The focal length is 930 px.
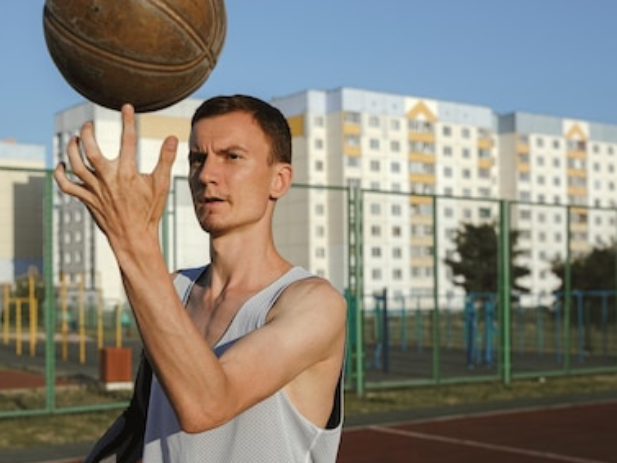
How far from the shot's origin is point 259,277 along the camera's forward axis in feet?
6.50

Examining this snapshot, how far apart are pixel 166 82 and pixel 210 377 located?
90 centimetres

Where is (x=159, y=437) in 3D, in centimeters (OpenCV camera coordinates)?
(-31, 43, 191)

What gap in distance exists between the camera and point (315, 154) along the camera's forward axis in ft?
259

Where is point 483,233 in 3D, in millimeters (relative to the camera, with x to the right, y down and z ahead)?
(7792, 90, 42402)

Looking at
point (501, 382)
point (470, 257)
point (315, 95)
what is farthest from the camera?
point (315, 95)

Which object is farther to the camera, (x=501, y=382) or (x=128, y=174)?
(x=501, y=382)

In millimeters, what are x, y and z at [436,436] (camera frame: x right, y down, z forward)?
(1363, 2191, 10027)

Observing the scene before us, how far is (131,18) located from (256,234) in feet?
1.81

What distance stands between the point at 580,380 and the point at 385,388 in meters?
3.88

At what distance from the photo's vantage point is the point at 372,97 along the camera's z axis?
8079cm

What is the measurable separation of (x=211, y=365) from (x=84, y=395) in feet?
40.0

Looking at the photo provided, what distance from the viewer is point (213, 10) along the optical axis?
222 cm

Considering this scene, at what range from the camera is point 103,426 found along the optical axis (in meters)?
10.4

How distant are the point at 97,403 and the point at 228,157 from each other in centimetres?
1084

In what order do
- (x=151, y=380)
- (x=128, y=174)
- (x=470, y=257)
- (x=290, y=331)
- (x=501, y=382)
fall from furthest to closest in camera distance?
(x=470, y=257), (x=501, y=382), (x=151, y=380), (x=290, y=331), (x=128, y=174)

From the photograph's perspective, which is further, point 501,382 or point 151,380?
point 501,382

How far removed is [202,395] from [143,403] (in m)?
0.76

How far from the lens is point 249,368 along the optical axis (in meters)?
1.57

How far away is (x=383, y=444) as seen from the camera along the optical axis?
9.44 metres

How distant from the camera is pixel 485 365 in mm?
19831

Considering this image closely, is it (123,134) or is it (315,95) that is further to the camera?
(315,95)

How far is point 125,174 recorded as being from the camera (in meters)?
1.38
